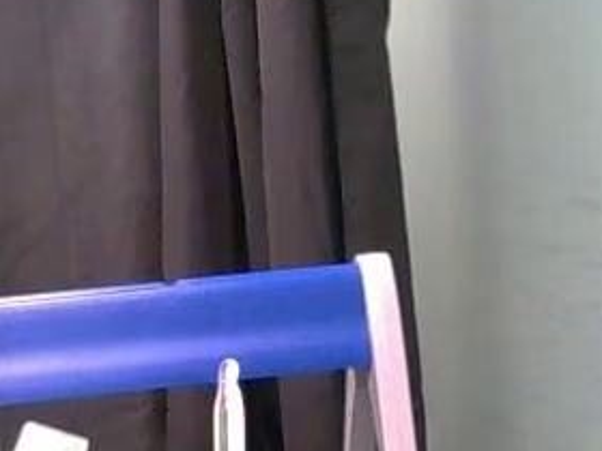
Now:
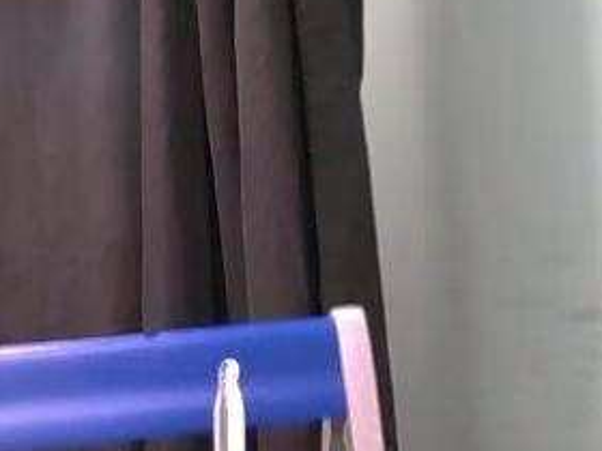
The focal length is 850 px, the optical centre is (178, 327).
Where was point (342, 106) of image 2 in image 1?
[368, 47]
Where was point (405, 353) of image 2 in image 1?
[432, 306]
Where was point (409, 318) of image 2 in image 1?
[436, 271]
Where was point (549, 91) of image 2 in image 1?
[585, 29]
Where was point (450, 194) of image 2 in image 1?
[479, 141]
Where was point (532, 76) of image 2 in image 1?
[567, 14]
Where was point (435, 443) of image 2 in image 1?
[462, 397]
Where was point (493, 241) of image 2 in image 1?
[524, 189]
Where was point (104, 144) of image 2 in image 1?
[122, 94]
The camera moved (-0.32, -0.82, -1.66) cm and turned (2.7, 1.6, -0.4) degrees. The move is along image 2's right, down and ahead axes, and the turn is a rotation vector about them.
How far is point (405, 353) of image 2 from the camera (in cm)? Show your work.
In image 1: (432, 306)
Lens distortion: small
Corrected for the turn = (432, 306) rotated by (-2.7, -1.6, 0.4) degrees = (406, 348)
Shift in y = 348 − 353 = -5 px, too small to triangulate
Depth ≈ 136.8 cm
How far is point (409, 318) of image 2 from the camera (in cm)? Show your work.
In image 1: (436, 271)
Lens distortion: small
Corrected for the turn = (436, 271) rotated by (-2.7, -1.6, 0.4) degrees = (410, 313)
Shift in y = 313 − 318 = -5 px, too small to triangulate
Depth ≈ 133.8 cm
